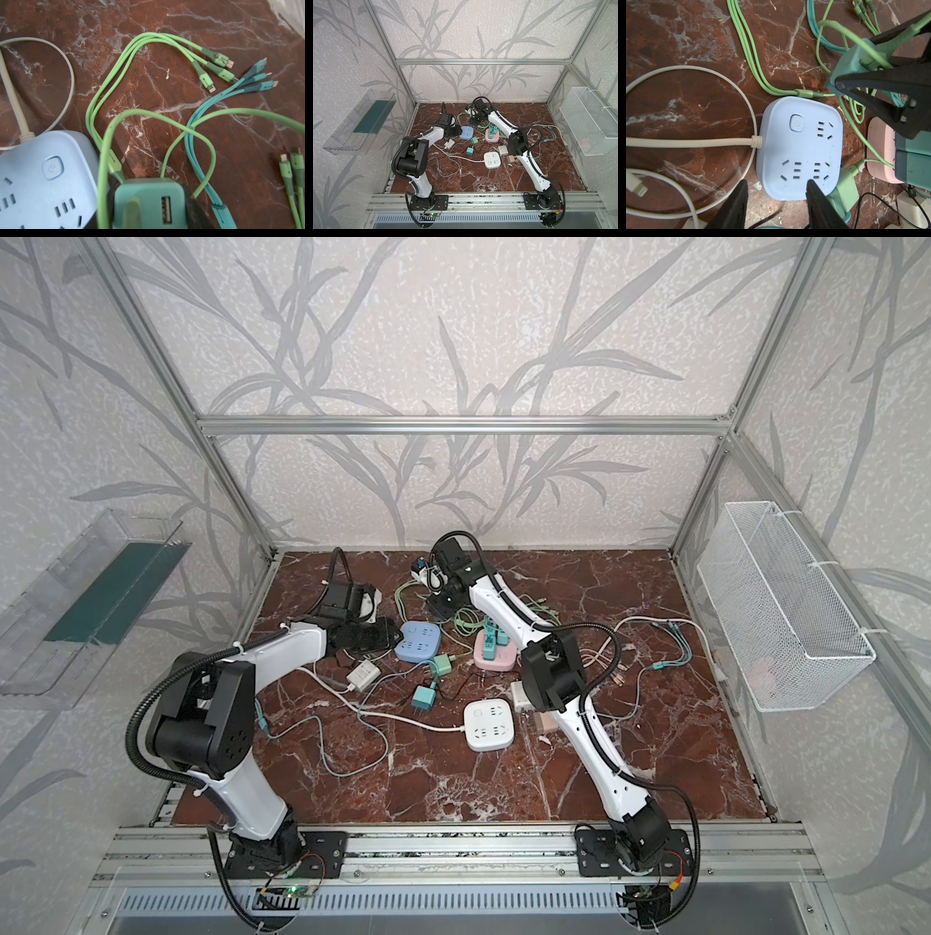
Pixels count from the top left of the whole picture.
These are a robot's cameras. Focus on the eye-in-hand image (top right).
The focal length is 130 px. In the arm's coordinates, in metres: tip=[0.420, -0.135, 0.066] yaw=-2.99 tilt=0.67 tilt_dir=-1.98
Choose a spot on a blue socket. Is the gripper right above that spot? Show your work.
Blue socket: at (799, 147)
Spot straight below the gripper: (765, 176)
Error right in the picture ≈ 0.036 m
Error up in the picture ≈ 0.023 m
Picture right, in the arm's axes = (cos(yaw), sin(yaw)) = (cos(-2.99), sin(-2.99)) = (-0.989, -0.151)
Picture up, in the arm's axes = (-sin(yaw), cos(yaw)) = (0.151, -0.989)
Move = error right · picture right + error up · picture up = 0.036 · (-0.989, -0.151) + 0.023 · (0.151, -0.989) = (-0.032, -0.028) m
Target = tip + move = (0.420, -0.135) + (-0.032, -0.028) = (0.388, -0.163) m
Distance to move = √((-0.032)² + (-0.028)²) = 0.043 m
Lined up (within 0.02 m)? 0.043 ≥ 0.02, so no
